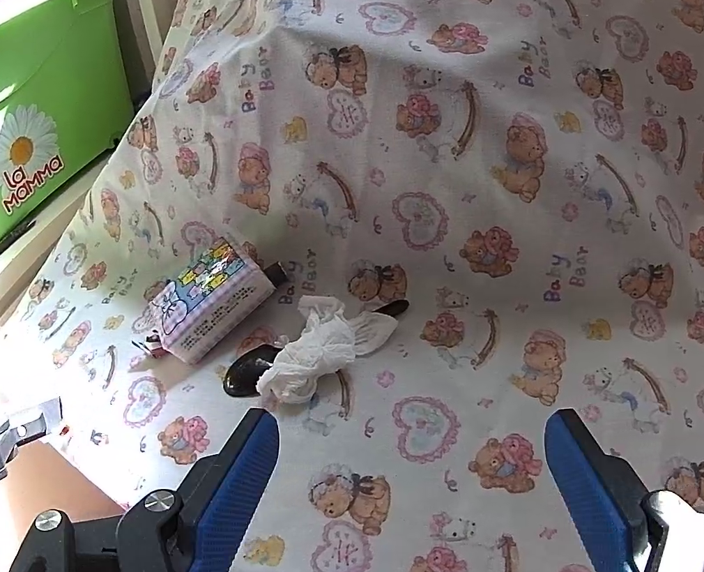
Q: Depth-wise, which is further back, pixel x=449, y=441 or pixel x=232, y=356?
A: pixel x=232, y=356
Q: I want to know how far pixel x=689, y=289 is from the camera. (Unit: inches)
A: 8.0 inches
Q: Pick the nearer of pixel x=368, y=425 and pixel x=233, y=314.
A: pixel x=368, y=425
